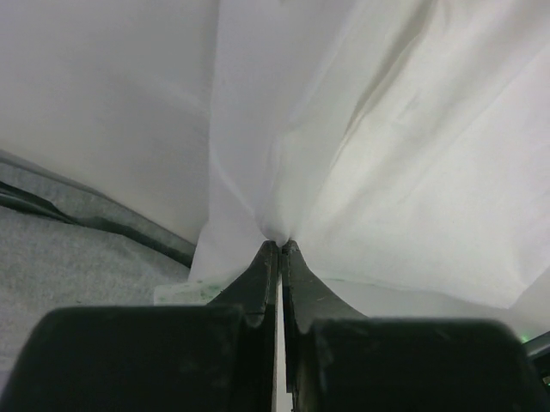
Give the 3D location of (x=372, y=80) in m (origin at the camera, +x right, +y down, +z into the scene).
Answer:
(0.042, -0.057, 0.150)

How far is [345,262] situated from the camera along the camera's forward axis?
0.741 ft

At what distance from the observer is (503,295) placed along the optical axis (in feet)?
0.807

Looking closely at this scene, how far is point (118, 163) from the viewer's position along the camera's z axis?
184 mm

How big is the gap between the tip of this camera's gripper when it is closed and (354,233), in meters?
0.077

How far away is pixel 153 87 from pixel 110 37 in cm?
2.6

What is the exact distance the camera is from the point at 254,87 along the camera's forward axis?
155mm

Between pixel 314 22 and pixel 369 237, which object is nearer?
pixel 314 22

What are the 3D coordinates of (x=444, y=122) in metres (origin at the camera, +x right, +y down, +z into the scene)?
(0.080, -0.041, 0.162)

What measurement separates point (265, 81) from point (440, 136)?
3.58 inches

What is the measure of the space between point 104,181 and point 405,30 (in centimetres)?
17.3

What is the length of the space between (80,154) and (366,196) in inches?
6.32

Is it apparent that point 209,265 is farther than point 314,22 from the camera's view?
Yes

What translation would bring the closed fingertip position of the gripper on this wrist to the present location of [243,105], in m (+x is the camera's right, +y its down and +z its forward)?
(-0.018, -0.068, 0.011)

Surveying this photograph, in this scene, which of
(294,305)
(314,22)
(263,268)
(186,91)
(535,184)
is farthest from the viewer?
(535,184)

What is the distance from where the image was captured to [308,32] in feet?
0.458

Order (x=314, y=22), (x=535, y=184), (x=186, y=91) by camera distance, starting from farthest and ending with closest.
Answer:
(x=535, y=184) > (x=186, y=91) > (x=314, y=22)

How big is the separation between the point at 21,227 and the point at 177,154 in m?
0.094

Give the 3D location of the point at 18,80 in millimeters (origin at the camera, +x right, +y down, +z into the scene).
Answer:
(-123, -60, 157)

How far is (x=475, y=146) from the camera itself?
170 mm

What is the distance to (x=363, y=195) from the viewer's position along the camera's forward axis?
0.191 m

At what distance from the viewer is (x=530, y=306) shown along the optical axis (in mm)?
253

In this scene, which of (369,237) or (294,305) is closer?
(294,305)

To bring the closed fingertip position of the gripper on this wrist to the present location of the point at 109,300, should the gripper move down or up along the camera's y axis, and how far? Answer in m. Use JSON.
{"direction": "down", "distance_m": 0.047}

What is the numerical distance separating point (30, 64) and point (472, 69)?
0.653 feet

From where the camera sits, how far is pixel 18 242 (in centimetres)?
18.8

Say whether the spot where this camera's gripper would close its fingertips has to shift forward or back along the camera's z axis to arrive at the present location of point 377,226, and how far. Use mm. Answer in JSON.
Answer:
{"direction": "forward", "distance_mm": 57}
